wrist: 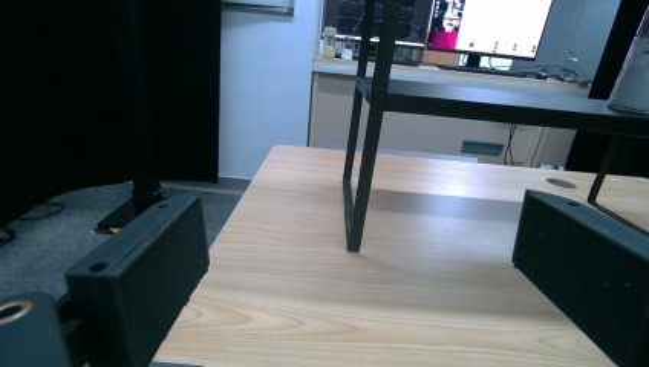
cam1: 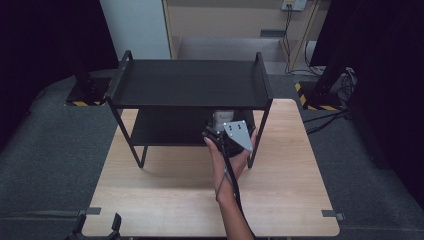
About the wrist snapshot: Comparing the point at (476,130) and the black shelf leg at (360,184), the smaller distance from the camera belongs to the black shelf leg at (360,184).
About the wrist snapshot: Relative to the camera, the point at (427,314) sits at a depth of 26 centimeters.
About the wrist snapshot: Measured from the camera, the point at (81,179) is 145 centimeters away.
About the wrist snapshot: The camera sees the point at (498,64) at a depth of 197 centimeters.
